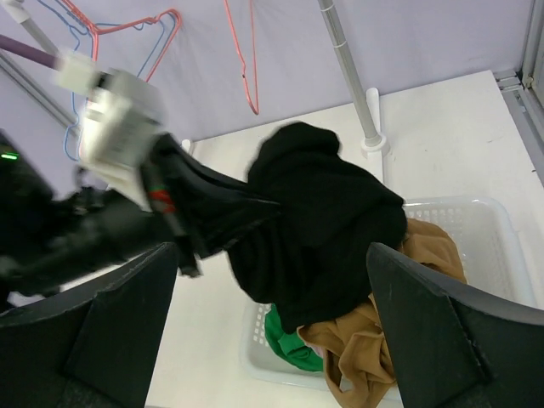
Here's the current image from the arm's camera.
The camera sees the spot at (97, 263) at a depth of 9.2 inches.
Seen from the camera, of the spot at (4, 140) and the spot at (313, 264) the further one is the spot at (313, 264).
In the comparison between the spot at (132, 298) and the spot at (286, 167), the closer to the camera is the spot at (132, 298).
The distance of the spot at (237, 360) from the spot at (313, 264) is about 12.8 inches.
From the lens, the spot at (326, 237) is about 11.9 inches away.
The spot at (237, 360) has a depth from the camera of 22.0 inches.
